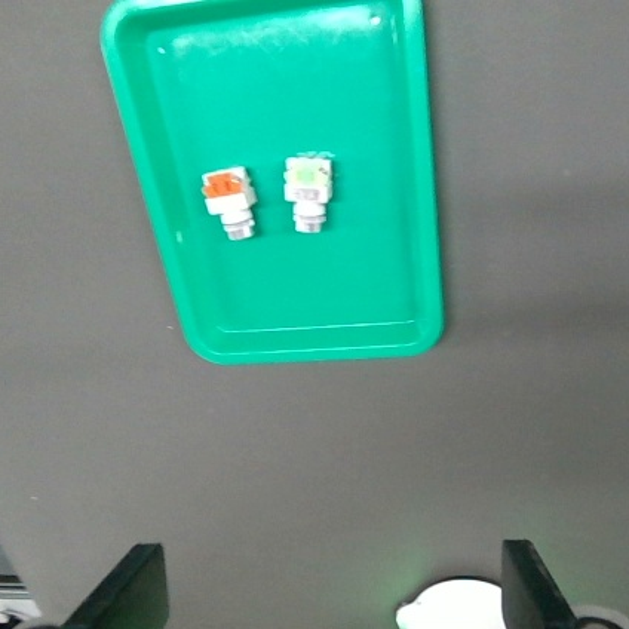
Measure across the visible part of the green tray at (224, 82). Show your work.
True size ≈ 26.5 cm
Opposite edges: (141, 186), (431, 167)
Size in the image = √((431 - 141)² + (186 - 167)²) = 291 px
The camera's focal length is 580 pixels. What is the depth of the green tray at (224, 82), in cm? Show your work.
Depth = focal length × true size / size in the image = 580 × 26.5 / 291 = 52.8 cm
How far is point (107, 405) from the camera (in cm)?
69.2
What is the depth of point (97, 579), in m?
0.852
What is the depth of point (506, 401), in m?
0.616
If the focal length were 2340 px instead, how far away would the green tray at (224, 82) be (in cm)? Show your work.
Depth = focal length × true size / size in the image = 2340 × 26.5 / 291 = 213.1 cm
